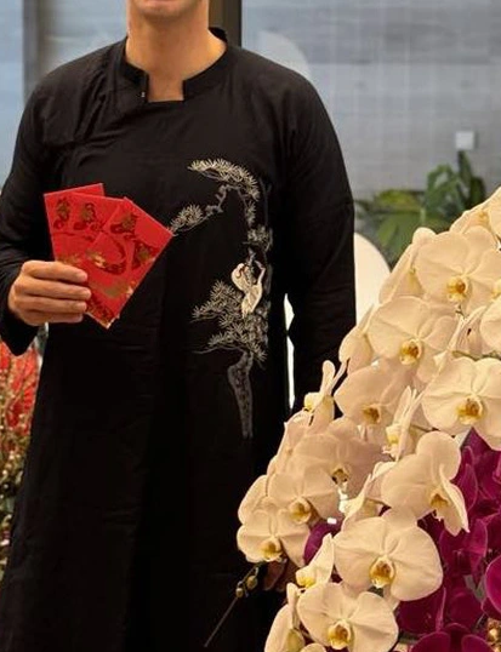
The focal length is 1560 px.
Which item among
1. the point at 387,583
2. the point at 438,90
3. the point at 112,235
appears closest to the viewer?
the point at 387,583

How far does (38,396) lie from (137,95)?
46 cm

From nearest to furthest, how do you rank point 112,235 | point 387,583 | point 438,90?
1. point 387,583
2. point 112,235
3. point 438,90

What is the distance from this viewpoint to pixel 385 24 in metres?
3.96

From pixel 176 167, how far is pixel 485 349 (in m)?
1.26

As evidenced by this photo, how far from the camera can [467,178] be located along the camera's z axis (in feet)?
12.8

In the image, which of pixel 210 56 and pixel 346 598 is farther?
pixel 210 56

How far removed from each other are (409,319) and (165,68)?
131 cm

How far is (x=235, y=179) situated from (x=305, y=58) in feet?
6.47

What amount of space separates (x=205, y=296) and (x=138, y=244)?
0.17 meters

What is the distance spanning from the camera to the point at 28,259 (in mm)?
2264

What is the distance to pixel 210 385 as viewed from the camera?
84.6 inches

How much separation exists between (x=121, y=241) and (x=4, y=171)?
8.52ft

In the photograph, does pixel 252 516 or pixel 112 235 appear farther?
pixel 112 235

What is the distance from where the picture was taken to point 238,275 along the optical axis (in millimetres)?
2156

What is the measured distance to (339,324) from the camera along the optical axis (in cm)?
221

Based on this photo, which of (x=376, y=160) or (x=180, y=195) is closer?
(x=180, y=195)

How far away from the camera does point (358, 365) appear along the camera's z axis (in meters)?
1.01

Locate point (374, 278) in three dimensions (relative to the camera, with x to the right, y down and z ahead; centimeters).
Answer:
(30, -11, 373)

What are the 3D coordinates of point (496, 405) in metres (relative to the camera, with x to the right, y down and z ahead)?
(0.14, 0.05, 0.90)

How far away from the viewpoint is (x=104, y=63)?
225 centimetres

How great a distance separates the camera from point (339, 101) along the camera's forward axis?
13.2 feet

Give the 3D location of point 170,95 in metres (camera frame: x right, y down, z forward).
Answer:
(-0.11, -0.33, 2.21)
